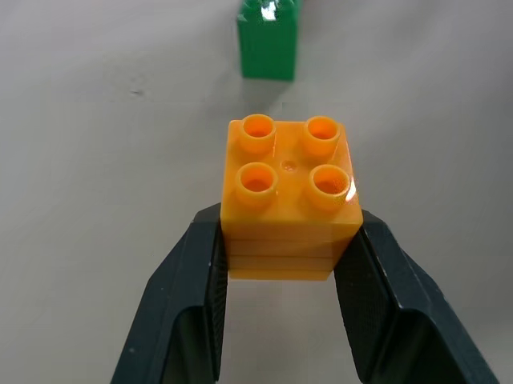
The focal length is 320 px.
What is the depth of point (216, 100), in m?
0.184
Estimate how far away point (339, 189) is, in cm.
7.5
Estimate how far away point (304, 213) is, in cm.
7.3
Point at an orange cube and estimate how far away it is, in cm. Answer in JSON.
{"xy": [291, 211], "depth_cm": 7.3}
